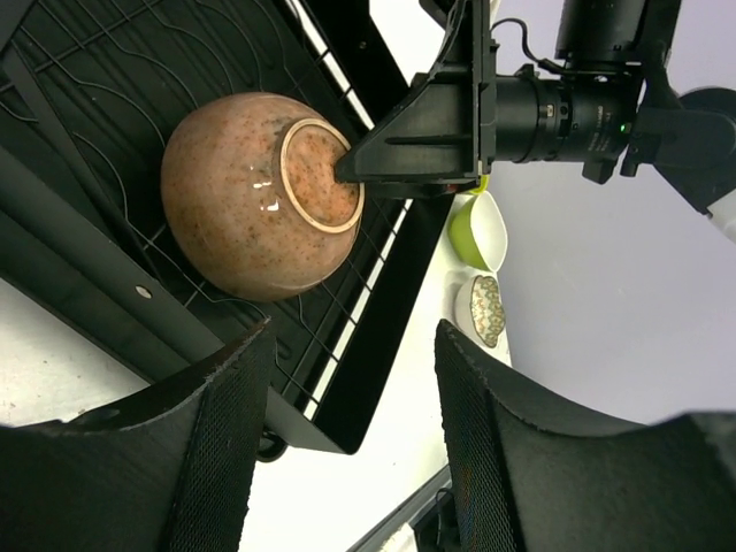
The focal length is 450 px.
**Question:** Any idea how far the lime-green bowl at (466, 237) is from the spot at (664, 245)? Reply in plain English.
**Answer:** The lime-green bowl at (466, 237) and the spot at (664, 245) are 30.2 centimetres apart.

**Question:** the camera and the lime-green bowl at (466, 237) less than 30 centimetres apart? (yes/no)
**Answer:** no

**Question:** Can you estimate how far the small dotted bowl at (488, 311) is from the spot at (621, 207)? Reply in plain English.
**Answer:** The real-world distance between the spot at (621, 207) and the small dotted bowl at (488, 311) is approximately 26.2 centimetres.

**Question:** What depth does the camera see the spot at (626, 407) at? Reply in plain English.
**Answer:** The z-distance from the camera to the spot at (626, 407) is 69.8 centimetres.

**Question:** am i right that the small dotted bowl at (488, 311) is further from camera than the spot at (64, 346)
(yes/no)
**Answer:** yes

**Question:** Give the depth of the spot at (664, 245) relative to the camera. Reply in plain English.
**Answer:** Looking through the camera, the spot at (664, 245) is about 64.5 centimetres away.

